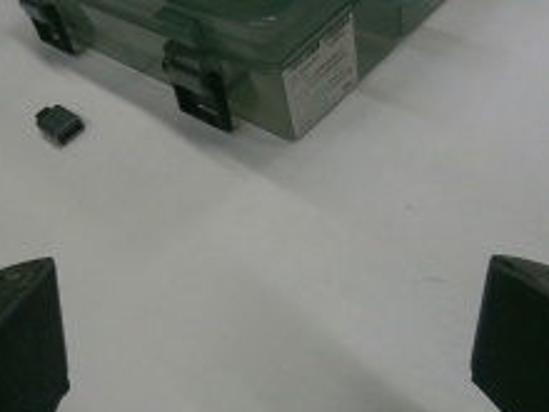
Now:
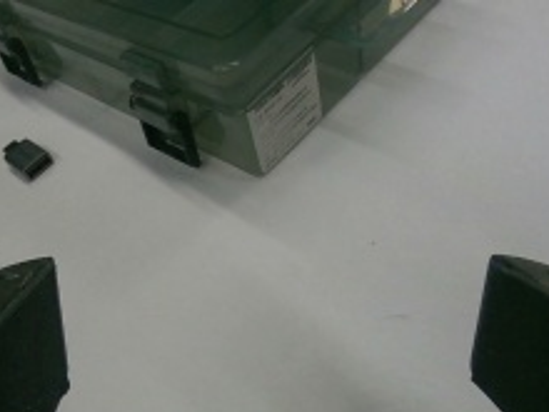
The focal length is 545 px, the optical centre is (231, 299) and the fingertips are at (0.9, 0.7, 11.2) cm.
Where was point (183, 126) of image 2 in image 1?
[216, 87]
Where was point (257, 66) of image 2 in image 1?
[294, 21]
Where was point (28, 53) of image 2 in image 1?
[62, 20]
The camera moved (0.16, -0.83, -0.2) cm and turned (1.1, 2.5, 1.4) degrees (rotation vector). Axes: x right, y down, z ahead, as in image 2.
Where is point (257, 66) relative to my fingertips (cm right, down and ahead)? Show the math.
Match in image 1: (294, 21)
Lens distortion: small
Without the rotation = (294, 21) rotated by (-1.1, -2.5, -1.4) degrees = (263, 34)
Shift in y = 34 − 66 = -32 px
Pixels from centre = 34 − 299 = -265 px
Depth = (focal length × move down − pixels from centre × move ahead) ÷ shift = (545 × (-0.83) − (-265) × (-0.2)) ÷ (-32) = (-452.35 − 53) ÷ (-32) = -505.35 ÷ (-32) = 15.8 cm
Right of the camera = (x − centre x) × depth ÷ focal length = (257 − 231) × 15.8 ÷ 545 = 0.8 cm
Down from the camera = (y − centre y) × depth ÷ focal length = (66 − 299) × 15.8 ÷ 545 = -6.8 cm
From the fingertips = (right, down, depth) − fingertips = (0.8, -6.8, 15.8) − (0.9, 0.7, 11.2) = (-0.1, -7.5, 4.6) cm
If I closed now, would that point be between the fingertips? no
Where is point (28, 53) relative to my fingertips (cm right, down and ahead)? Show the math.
Match in image 1: (62, 20)
Lens distortion: small
Without the rotation = (62, 20) rotated by (-1.1, -2.5, -1.4) degrees = (31, 34)
Shift in y = 34 − 53 = -19 px
Pixels from centre = 34 − 299 = -265 px
Depth = (focal length × move down − pixels from centre × move ahead) ÷ shift = (545 × (-0.83) − (-265) × (-0.2)) ÷ (-19) = (-452.35 − 53) ÷ (-19) = -505.35 ÷ (-19) = 26.6 cm
Right of the camera = (x − centre x) × depth ÷ focal length = (28 − 231) × 26.6 ÷ 545 = -9.9 cm
Down from the camera = (y − centre y) × depth ÷ focal length = (53 − 299) × 26.6 ÷ 545 = -12.0 cm
From the fingertips = (right, down, depth) − fingertips = (-9.9, -12.0, 26.6) − (0.9, 0.7, 11.2) = (-10.8, -12.7, 15.4) cm
If I closed now, would that point be between the fingertips? no
